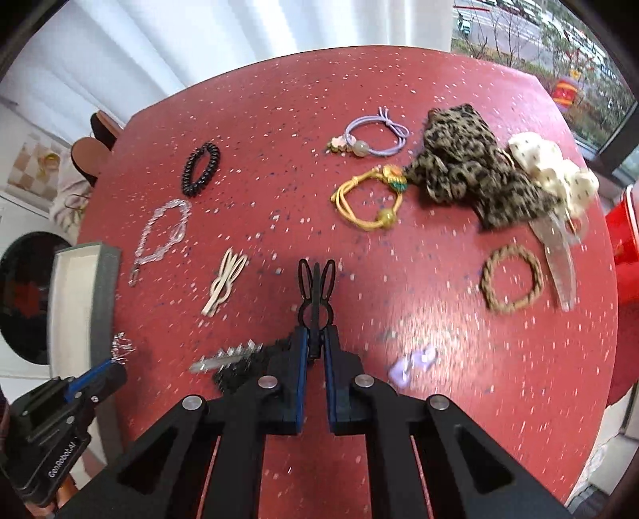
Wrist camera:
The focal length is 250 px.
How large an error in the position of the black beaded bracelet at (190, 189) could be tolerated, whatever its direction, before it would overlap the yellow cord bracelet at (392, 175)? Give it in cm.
Approximately 12.5 cm
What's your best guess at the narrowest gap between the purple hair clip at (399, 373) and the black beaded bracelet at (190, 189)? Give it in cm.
Approximately 22.1 cm
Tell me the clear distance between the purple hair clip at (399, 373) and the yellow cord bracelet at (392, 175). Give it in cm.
Approximately 8.3 cm
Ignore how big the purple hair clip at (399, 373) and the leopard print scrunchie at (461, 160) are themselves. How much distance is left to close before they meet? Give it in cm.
Approximately 8.8 cm
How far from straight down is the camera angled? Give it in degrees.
Approximately 19°
